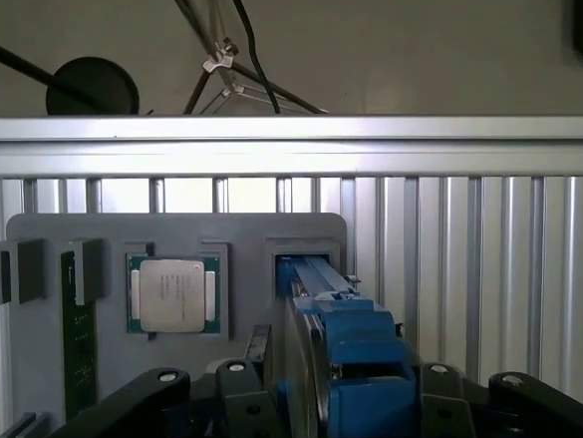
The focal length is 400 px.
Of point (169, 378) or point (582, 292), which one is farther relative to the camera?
point (582, 292)

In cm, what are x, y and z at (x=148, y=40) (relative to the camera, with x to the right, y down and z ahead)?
(-38.1, -47.8, 104.7)

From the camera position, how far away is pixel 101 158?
254 millimetres

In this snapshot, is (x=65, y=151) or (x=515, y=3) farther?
(x=515, y=3)

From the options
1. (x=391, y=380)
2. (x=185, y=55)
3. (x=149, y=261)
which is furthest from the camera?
(x=185, y=55)

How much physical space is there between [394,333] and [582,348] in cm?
21.6

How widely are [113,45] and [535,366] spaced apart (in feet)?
3.800

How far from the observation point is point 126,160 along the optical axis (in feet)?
0.834

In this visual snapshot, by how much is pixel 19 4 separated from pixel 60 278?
47.12 inches

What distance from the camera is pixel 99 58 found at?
0.966 m

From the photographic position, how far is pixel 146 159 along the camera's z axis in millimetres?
255

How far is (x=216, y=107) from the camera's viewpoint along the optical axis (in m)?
0.990

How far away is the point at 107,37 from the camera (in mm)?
1046

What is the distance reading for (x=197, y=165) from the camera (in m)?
0.256

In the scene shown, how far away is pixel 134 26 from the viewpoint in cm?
104.9

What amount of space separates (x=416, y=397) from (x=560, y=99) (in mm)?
1244

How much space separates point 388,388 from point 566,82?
4.186 ft

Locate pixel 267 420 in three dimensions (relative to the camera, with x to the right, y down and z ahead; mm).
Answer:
(-5, 45, 88)

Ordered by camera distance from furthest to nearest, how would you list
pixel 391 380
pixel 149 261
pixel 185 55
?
pixel 185 55, pixel 149 261, pixel 391 380

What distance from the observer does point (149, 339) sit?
238 millimetres

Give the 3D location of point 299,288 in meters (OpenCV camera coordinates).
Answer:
(0.004, 0.034, 0.191)

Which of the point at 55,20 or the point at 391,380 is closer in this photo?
the point at 391,380

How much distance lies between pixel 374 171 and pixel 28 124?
0.227m
